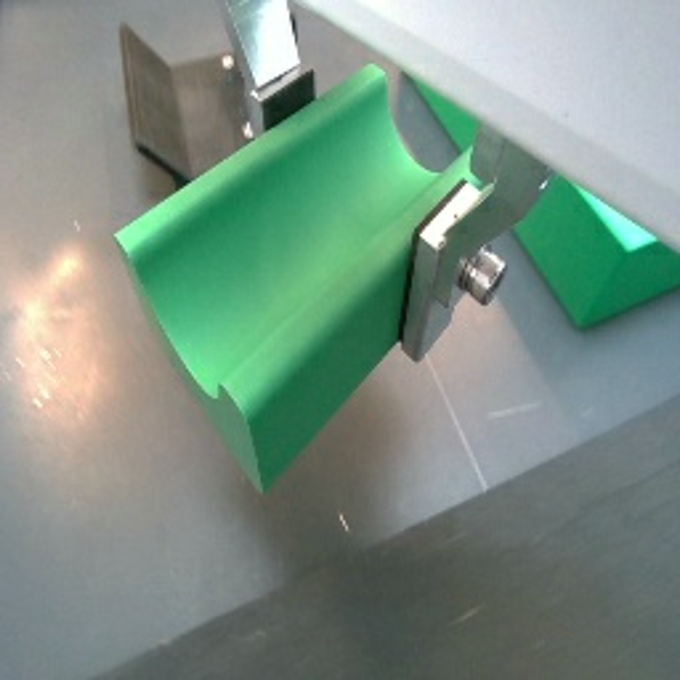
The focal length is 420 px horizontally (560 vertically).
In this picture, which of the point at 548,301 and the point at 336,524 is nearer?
the point at 336,524

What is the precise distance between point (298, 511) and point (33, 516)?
120mm

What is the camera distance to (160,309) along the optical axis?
12.3cm

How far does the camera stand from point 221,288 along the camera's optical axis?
0.13m

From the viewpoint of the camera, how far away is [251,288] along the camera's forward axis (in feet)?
0.44

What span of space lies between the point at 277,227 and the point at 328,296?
40 mm

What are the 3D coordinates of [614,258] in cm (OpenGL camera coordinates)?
(14.0, 3.0, -20.3)

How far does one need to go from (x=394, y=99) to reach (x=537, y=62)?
30.0cm

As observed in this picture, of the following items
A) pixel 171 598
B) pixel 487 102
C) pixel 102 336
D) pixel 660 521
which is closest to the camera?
pixel 487 102

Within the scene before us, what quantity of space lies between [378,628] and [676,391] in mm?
195

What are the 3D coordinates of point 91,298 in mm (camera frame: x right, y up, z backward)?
(-141, 18, -242)

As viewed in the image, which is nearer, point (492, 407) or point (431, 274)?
point (431, 274)

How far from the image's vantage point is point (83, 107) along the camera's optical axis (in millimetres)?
328

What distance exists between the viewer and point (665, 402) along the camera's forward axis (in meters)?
0.21

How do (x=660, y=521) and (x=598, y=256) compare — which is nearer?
(x=660, y=521)

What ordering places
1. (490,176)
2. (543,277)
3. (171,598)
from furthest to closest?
(543,277), (171,598), (490,176)

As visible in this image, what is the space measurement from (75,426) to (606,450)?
0.828 ft

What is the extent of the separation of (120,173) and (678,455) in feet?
1.11

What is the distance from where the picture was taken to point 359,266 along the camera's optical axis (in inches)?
4.52

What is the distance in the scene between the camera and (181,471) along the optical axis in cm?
19.6

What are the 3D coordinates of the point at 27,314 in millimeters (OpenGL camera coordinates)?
(-175, 11, -236)

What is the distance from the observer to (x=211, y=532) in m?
0.18

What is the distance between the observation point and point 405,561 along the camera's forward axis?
0.16 meters
